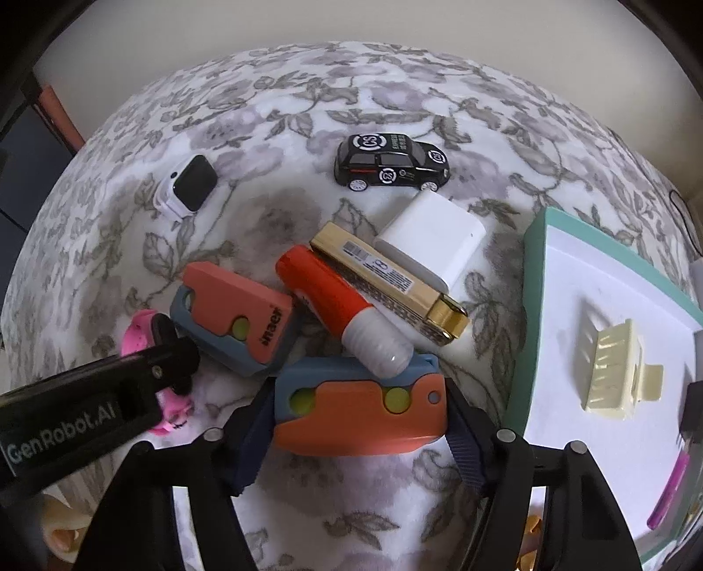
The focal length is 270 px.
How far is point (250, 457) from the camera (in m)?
0.07
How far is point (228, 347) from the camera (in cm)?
11.1
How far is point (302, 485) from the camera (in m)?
0.11
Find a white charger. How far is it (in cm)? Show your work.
Location: (433, 238)
Opposite edges: (398, 214), (468, 261)
Size in pixels = sqrt((468 - 398)**2 + (261 - 214)**2) = 84 px
Actual size ~ 3.8 cm
Depth = focal length * actual size / size in pixels = 270 * 3.8 / 84 = 12.2 cm
